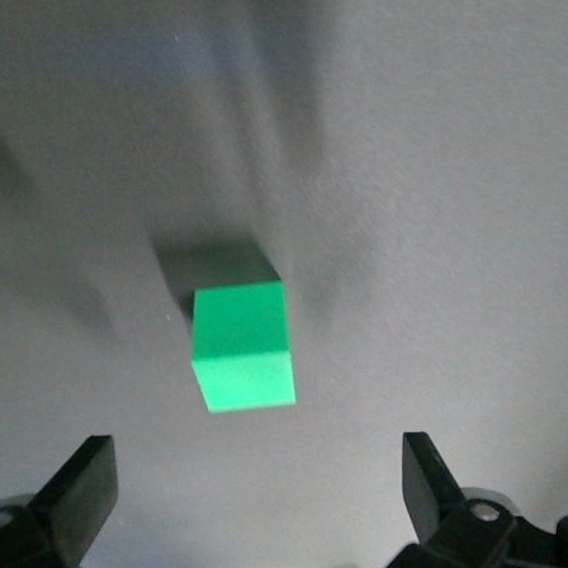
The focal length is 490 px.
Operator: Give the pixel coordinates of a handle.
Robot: No handle in view.
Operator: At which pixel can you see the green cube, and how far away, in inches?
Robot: 244,348, 6.9 in
